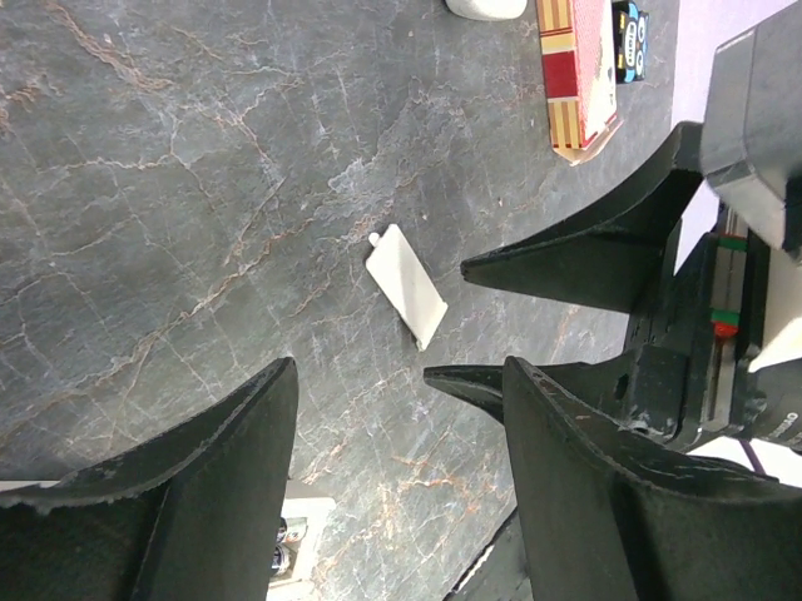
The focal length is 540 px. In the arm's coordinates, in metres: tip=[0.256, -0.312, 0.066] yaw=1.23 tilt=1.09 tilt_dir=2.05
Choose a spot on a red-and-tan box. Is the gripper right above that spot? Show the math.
Red-and-tan box: pixel (572, 30)
Spot straight below the gripper: (266, 340)
Error right in the image ≈ 0.199 m
Error up in the image ≈ 0.141 m
Image right, in the arm's axes = (cos(yaw), sin(yaw)) = (cos(1.23), sin(1.23)) = (0.334, 0.942)
Image up, in the arm's axes = (-sin(yaw), cos(yaw)) = (-0.942, 0.334)
Move = error right × image right + error up × image up = 0.199 × (0.334, 0.942) + 0.141 × (-0.942, 0.334) = (-0.066, 0.235) m
Target = tip + move = (0.256, -0.312) + (-0.066, 0.235) = (0.190, -0.077) m
Distance to move = √((-0.066)² + 0.235²) = 0.244 m
Lined up (within 0.02 m)? 0.244 ≥ 0.02, so no
